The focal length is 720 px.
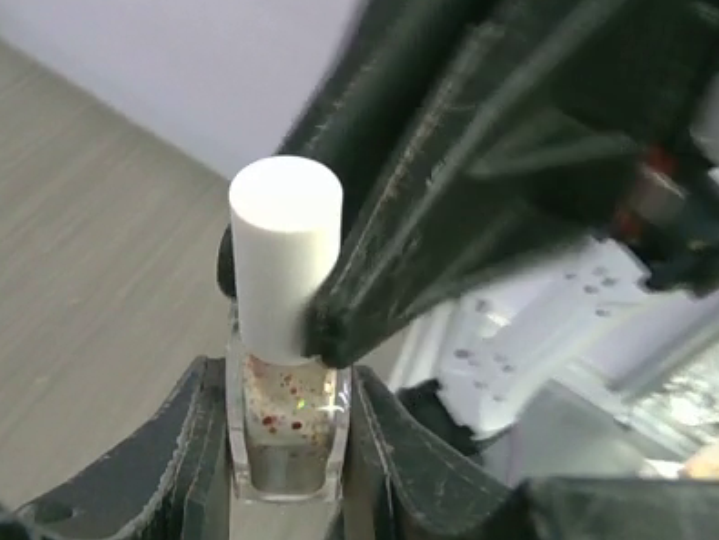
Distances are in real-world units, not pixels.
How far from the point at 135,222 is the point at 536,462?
519 millimetres

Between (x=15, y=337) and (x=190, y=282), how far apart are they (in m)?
0.19

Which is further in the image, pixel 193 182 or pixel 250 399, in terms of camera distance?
pixel 193 182

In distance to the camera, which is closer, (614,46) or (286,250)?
(286,250)

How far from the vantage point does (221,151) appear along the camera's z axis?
2.986 ft

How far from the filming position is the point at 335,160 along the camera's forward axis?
0.12m

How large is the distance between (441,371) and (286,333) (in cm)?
51.9

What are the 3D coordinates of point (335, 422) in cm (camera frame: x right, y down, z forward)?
(-0.4, 2.6, 12.2)

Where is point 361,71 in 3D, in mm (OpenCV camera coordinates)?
(0, -33, 119)

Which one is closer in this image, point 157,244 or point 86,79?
point 157,244

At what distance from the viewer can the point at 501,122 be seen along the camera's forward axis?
4.72 inches

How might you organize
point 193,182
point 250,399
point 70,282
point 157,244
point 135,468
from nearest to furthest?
1. point 135,468
2. point 250,399
3. point 70,282
4. point 157,244
5. point 193,182

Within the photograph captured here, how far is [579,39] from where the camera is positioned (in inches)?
4.68

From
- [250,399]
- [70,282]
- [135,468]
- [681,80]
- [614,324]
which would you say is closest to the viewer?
[135,468]

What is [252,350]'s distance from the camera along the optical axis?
11.3 centimetres

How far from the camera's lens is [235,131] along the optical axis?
897mm

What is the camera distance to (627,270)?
19.48 inches

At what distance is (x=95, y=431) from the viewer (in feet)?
1.97

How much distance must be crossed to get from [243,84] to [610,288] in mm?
524

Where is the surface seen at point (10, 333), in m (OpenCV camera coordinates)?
(-0.317, 0.058, 0.622)

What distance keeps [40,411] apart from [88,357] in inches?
2.79

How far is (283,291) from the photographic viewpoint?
101mm

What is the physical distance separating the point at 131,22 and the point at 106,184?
0.21 m
